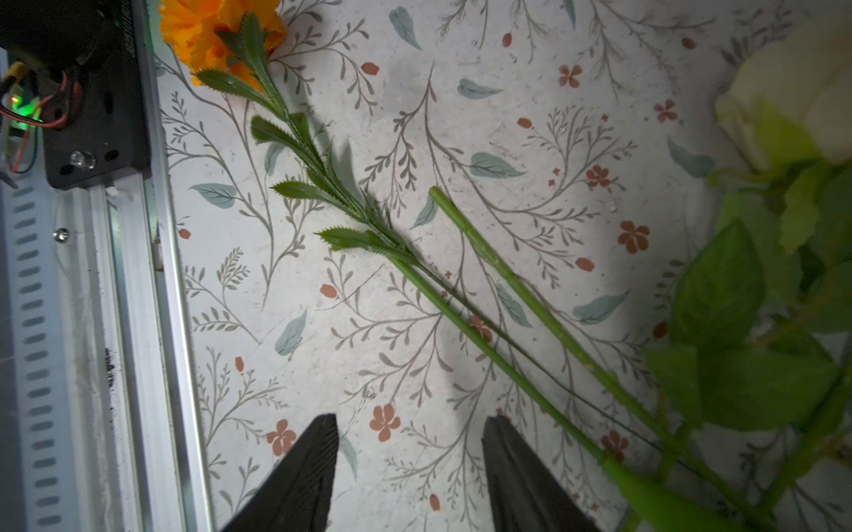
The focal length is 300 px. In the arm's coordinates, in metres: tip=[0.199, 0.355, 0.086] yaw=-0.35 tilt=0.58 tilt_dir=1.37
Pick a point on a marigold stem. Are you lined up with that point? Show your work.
Marigold stem: pixel (458, 320)
Going straight down, the gripper lands at: (427, 371)
Error right in the image ≈ 0.018 m
Error up in the image ≈ 0.028 m
Image right, in the arm's axes = (cos(yaw), sin(yaw)) = (cos(-0.35), sin(-0.35)) = (0.939, -0.343)
Image up, in the arm's axes = (-sin(yaw), cos(yaw)) = (0.343, 0.939)
Move = error right × image right + error up × image up = 0.018 × (0.939, -0.343) + 0.028 × (0.343, 0.939) = (0.027, 0.020) m
Target = tip + move = (0.199, 0.355) + (0.027, 0.020) = (0.226, 0.375) m
Distance to move = √(0.027² + 0.020²) = 0.034 m
Lined up (within 0.02 m)? 0.034 ≥ 0.02, so no
